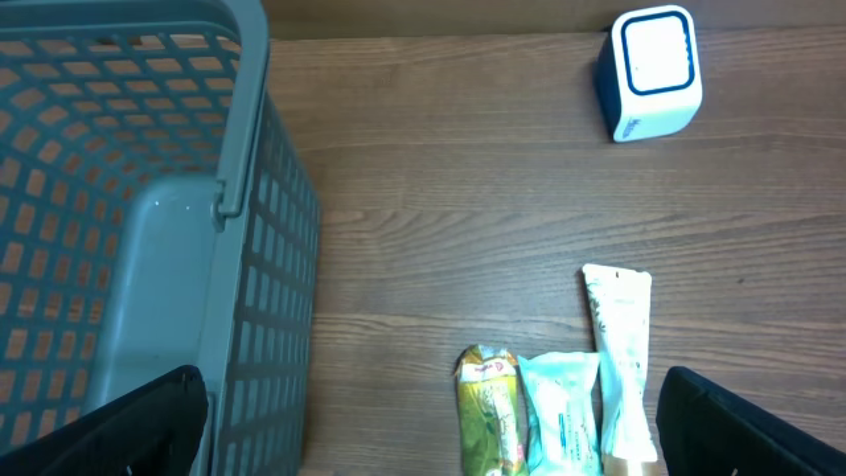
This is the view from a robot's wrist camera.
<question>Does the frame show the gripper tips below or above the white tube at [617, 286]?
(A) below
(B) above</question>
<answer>A</answer>
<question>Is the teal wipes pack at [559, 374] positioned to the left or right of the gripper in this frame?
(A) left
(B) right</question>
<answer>B</answer>
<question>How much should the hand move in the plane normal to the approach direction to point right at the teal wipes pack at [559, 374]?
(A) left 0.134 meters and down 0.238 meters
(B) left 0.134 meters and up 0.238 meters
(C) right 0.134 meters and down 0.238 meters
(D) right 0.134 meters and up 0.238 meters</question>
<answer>C</answer>
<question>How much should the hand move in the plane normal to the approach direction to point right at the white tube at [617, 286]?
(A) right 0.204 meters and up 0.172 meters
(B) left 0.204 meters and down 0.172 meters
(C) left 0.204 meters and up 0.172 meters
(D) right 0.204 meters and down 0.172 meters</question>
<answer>D</answer>
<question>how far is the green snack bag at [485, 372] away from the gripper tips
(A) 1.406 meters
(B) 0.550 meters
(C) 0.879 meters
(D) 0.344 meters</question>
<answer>D</answer>
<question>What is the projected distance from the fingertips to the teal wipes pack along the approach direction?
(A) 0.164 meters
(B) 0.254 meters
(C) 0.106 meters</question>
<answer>B</answer>
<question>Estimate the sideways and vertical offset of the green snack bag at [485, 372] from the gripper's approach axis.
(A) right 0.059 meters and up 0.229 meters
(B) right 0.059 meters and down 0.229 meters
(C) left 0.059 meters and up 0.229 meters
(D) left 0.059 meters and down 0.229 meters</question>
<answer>B</answer>
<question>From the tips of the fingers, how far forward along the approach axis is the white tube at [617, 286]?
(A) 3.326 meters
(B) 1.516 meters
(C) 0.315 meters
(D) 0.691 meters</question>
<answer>C</answer>
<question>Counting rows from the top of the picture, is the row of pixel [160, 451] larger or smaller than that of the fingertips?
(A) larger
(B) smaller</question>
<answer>A</answer>
